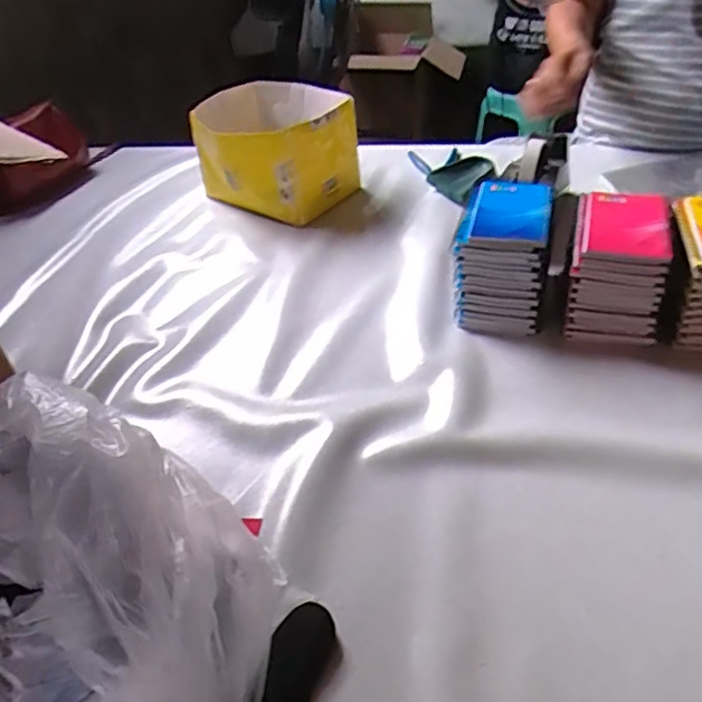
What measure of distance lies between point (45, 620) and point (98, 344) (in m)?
0.408

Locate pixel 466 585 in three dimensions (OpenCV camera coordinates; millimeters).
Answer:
(90, 182, 482)

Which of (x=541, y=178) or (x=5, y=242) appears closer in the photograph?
(x=541, y=178)

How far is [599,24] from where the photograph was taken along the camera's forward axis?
989 millimetres

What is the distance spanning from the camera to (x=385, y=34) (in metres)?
1.889

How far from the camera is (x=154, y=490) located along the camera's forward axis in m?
0.413

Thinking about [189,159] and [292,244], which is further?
[189,159]

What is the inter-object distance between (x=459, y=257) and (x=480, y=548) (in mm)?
316

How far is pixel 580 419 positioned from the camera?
1.978 ft

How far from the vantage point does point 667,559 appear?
0.477 meters

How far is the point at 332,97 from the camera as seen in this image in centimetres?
94.8

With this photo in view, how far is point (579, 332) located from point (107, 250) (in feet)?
2.090

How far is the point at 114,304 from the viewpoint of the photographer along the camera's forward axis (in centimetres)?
79.3

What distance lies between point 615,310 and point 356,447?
30.7cm

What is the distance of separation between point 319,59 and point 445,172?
0.770 metres

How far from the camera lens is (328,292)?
78.3cm

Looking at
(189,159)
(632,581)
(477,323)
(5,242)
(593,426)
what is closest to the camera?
(632,581)

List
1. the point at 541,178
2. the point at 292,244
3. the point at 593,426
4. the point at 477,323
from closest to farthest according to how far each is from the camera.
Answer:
the point at 593,426
the point at 477,323
the point at 541,178
the point at 292,244

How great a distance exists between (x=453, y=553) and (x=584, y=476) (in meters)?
0.141

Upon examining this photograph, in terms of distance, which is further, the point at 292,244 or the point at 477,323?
the point at 292,244

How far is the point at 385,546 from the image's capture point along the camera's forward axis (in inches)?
19.96

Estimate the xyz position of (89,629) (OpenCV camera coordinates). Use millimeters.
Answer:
(-151, 161, 359)

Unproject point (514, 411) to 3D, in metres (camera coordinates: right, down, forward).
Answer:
(0.161, 0.060, 0.612)
